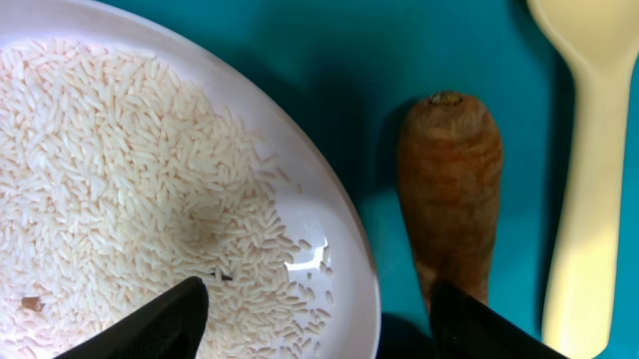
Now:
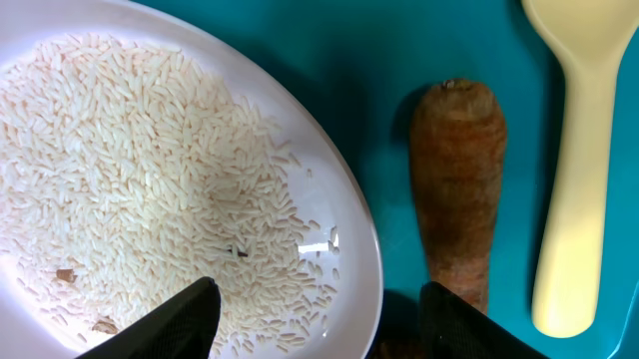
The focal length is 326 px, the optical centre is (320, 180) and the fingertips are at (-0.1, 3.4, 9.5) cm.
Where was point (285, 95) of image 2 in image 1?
[270, 105]
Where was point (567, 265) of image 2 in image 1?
[580, 284]
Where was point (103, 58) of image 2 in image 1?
[70, 65]
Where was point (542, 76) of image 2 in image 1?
[548, 84]
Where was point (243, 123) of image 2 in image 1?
[225, 135]
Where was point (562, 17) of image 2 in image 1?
[571, 17]
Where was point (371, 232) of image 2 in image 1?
[366, 254]
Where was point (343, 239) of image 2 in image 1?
[336, 259]
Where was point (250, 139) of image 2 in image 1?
[233, 152]
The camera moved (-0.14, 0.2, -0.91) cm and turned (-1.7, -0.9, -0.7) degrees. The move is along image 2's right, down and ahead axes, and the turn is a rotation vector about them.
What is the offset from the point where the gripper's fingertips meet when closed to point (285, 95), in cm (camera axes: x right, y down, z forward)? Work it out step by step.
In image 1: (270, 105)
Lens distortion: small
Without the rotation = (270, 105) rotated by (1.7, 0.9, 0.7) degrees = (276, 94)
Parallax in x = 276 - 285 = -9 px, too small to triangulate
Depth: about 9.9 cm
Right of the camera = (x - centre x) * depth / focal length = (285 - 320) * 9.9 / 326 = -1.1 cm
Down from the camera = (y - centre y) * depth / focal length = (95 - 180) * 9.9 / 326 = -2.6 cm
From the fingertips = (right, down, depth) - fingertips = (-1.1, -2.6, 9.9) - (-0.1, 3.4, 9.5) = (-1.0, -6.0, 0.4) cm
If I closed now, would that point be between the fingertips? no
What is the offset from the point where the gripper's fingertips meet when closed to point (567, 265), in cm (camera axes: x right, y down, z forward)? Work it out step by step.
In image 1: (580, 284)
Lens distortion: small
Without the rotation = (580, 284) rotated by (1.7, 0.9, 0.7) degrees = (585, 278)
Parallax in x = 585 - 567 = 18 px
Pixels from centre = 585 - 320 = 265 px
Depth = (focal length * move right - pixels from centre * move ahead) / parallax = (326 * (-0.14) - 265 * (-0.91)) / 18 = (-45.64 - (-241.15)) / 18 = 195.51 / 18 = 10.9 cm
Right of the camera = (x - centre x) * depth / focal length = (567 - 320) * 10.9 / 326 = 8.3 cm
Down from the camera = (y - centre y) * depth / focal length = (265 - 180) * 10.9 / 326 = 2.8 cm
From the fingertips = (right, down, depth) - fingertips = (8.3, 2.8, 10.9) - (-0.1, 3.4, 9.5) = (8.4, -0.6, 1.4) cm
If I closed now, would that point be between the fingertips? no
